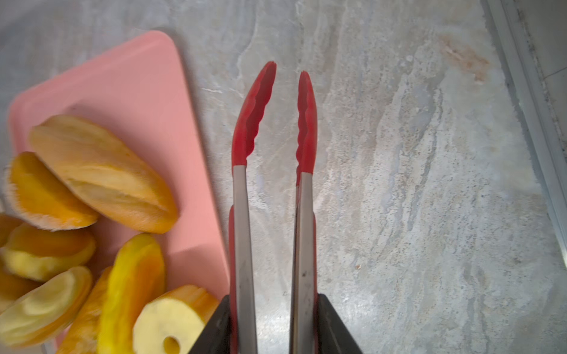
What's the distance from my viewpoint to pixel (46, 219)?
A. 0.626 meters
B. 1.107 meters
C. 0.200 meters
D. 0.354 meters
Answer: C
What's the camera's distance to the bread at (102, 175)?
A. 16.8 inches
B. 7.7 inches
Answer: B
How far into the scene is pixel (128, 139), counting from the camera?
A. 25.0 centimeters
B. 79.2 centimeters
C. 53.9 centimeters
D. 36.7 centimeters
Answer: A
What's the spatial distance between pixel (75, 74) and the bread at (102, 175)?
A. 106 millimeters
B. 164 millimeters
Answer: B
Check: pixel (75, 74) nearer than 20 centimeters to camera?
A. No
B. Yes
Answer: A
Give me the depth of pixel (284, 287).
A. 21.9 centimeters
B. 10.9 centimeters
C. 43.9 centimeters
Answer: A
